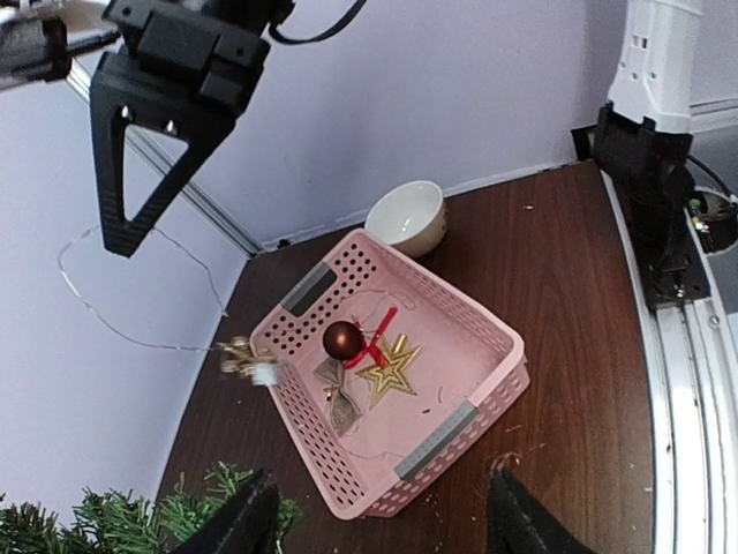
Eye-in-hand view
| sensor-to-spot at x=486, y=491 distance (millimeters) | 305 |
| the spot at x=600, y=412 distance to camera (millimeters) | 290 |
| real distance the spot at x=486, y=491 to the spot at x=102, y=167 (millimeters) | 360 |
